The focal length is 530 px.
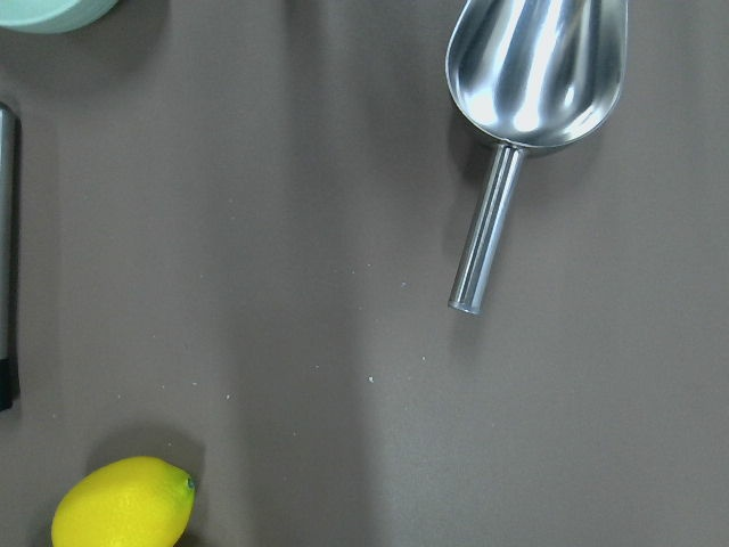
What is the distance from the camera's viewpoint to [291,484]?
0.354 meters

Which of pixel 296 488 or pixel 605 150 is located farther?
pixel 296 488

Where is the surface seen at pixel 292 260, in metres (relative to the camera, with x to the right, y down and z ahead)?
(-0.049, -0.008, 0.349)

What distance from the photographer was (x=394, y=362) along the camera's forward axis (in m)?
0.345

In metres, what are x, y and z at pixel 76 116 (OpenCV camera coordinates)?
(-0.197, -0.106, 0.359)

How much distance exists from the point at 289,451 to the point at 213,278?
127 mm

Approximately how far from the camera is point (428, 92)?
1.106 feet

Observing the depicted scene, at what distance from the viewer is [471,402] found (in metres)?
0.341

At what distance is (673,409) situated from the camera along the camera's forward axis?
33.0 cm

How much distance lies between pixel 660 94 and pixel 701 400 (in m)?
0.193

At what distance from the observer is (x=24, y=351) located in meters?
0.368

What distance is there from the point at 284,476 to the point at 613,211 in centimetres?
27.5

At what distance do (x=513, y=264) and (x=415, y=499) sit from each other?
167 millimetres

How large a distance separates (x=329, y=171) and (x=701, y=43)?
0.242 m

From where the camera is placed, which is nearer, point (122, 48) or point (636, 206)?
point (636, 206)

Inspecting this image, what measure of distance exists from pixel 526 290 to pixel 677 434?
5.14 inches

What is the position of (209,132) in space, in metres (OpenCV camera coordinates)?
(-0.104, -0.093, 0.351)

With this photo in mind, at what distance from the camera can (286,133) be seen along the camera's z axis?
34.6 centimetres

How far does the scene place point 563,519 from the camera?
33.9 cm

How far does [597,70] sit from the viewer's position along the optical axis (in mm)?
299
